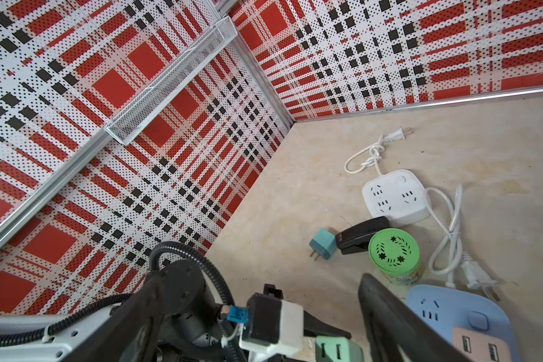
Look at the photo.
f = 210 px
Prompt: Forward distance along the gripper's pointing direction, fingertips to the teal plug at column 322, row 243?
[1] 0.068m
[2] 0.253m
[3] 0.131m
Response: 2

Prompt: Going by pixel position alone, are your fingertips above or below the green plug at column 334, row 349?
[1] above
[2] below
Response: 1

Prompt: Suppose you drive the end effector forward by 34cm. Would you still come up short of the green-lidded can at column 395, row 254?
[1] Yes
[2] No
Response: 2

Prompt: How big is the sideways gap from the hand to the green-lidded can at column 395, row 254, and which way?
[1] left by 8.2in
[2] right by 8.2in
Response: 2

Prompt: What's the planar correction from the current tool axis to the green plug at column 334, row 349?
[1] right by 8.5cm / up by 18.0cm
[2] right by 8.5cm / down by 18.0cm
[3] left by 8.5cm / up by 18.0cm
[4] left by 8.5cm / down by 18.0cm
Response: 2

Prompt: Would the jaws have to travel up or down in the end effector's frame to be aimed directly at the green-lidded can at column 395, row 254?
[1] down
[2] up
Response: 1

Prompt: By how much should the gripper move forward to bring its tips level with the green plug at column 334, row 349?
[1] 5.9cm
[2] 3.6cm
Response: 1

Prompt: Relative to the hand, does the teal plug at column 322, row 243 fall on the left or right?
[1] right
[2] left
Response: 1

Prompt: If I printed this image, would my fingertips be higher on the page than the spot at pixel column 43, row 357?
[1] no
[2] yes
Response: 2

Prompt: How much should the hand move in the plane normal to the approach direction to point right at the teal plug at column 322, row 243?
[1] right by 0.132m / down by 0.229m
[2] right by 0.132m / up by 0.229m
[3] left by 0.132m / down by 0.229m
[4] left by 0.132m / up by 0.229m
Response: 1

